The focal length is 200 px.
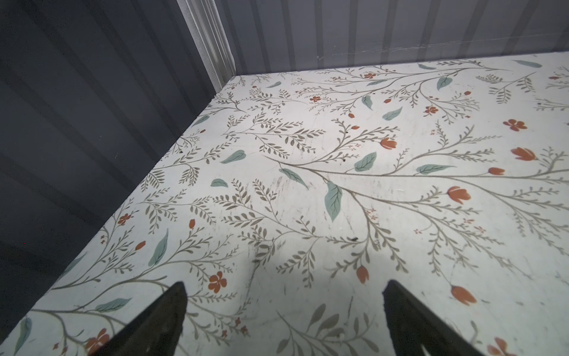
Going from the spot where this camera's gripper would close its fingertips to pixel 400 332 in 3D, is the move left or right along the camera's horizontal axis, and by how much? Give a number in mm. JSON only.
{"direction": "right", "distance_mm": 49}

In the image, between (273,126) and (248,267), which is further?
(273,126)

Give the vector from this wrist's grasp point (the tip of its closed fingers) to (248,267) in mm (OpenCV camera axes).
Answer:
(-28, 15, 63)

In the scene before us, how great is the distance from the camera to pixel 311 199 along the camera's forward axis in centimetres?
18.5

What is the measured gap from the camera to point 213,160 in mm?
247

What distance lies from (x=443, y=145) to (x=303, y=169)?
13.8 cm

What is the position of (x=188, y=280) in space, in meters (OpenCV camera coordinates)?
(-0.077, 0.076, 0.159)

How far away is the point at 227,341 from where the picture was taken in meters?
0.129

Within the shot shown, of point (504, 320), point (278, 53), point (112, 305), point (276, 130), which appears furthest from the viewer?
point (278, 53)

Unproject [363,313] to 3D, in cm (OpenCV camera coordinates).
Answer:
(4.9, 7.9, 12.5)

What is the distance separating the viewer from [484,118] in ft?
0.681

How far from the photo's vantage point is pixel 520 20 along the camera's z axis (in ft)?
0.910

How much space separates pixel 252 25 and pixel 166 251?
38.9 centimetres

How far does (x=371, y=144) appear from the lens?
215 millimetres

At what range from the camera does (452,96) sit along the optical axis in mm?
238

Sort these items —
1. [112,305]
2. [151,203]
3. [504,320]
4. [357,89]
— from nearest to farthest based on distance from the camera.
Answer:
[504,320] → [112,305] → [151,203] → [357,89]

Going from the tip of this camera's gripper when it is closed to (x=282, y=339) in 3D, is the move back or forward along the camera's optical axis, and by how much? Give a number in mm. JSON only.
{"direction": "forward", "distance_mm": 30}

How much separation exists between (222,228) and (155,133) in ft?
0.761

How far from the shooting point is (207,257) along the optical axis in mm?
169

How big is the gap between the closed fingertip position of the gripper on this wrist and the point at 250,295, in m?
0.062

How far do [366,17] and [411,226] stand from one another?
327 millimetres

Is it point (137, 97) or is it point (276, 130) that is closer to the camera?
point (276, 130)

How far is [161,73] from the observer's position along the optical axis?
32.3cm

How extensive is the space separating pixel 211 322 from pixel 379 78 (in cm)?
33.7

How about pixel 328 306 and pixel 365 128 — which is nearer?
pixel 328 306

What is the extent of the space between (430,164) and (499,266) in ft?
0.282

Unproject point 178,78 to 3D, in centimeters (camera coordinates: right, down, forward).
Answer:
(-18.9, -16.5, 35.4)
